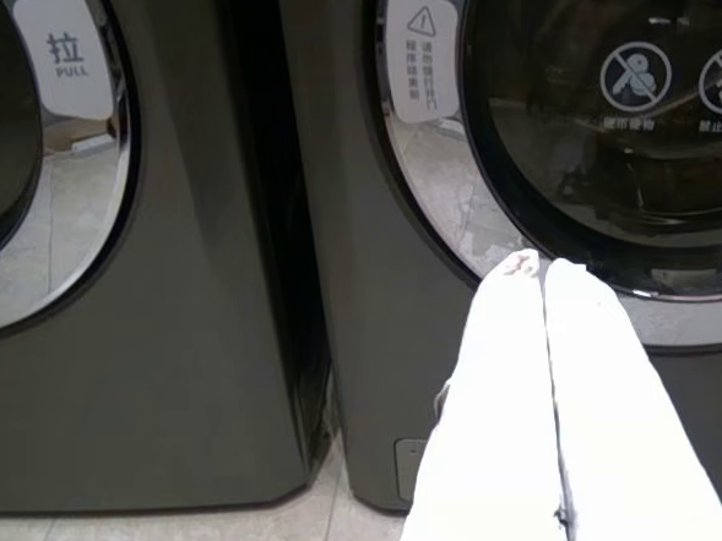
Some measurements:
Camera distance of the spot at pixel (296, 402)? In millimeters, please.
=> 930 mm
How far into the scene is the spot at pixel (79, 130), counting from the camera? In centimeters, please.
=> 68.7 cm
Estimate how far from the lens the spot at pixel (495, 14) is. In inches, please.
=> 23.2 in
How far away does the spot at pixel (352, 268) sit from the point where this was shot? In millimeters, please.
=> 747 mm
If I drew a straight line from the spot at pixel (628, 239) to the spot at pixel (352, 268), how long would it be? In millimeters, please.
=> 250 mm
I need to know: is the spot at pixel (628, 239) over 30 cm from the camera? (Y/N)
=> Y
